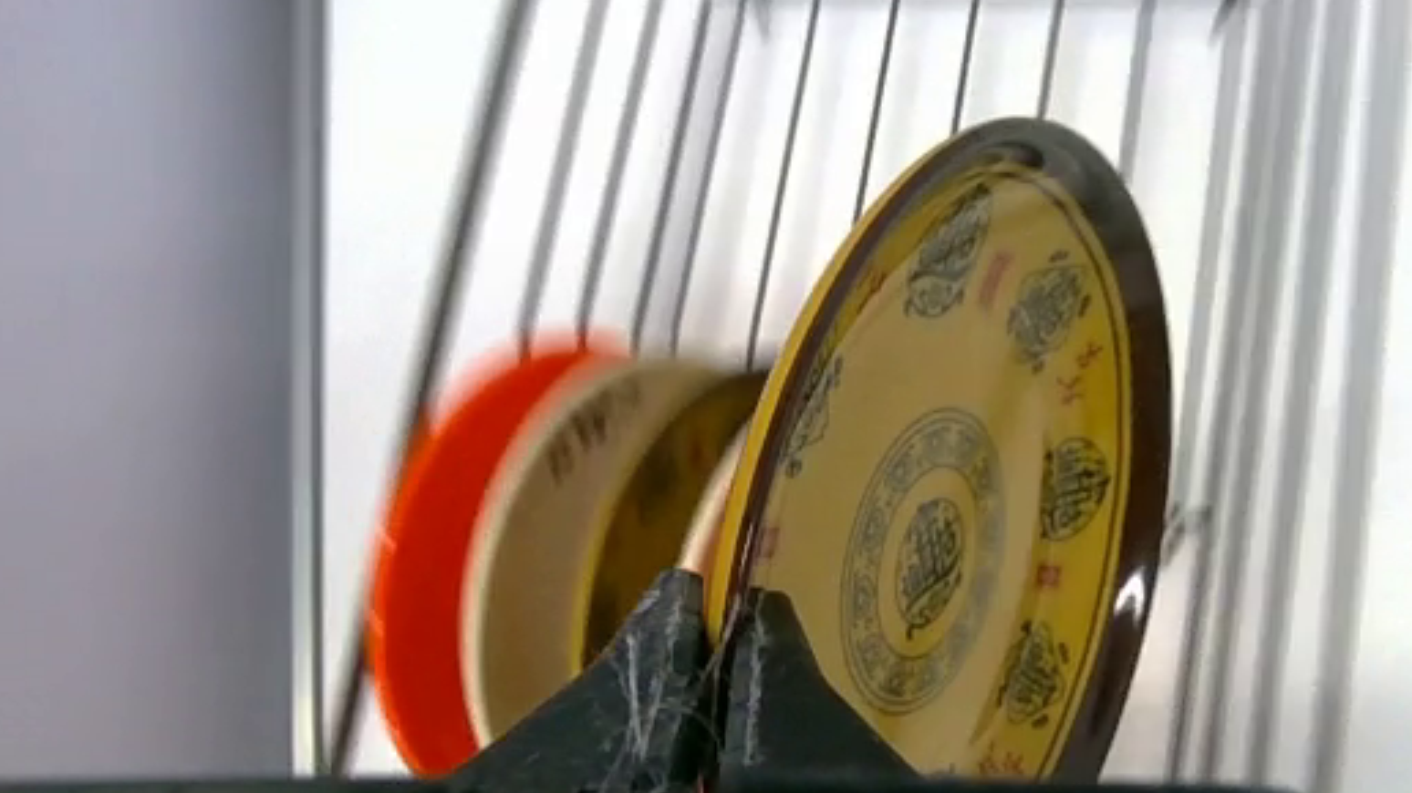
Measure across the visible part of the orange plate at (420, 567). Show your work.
Real size ≈ 12.0 cm
Edge pixels: (394, 736), (533, 347)
Size in the image = √((533 - 394)² + (736 - 347)²) = 413 px
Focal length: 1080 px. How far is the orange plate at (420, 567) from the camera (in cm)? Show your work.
Distance = focal length × real size / size in the image = 1080 × 12.0 / 413 = 31.4 cm
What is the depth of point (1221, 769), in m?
0.35
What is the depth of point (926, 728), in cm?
20.4
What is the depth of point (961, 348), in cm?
19.5
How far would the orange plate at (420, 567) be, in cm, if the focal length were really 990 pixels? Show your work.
Distance = focal length × real size / size in the image = 990 × 12.0 / 413 = 28.8 cm
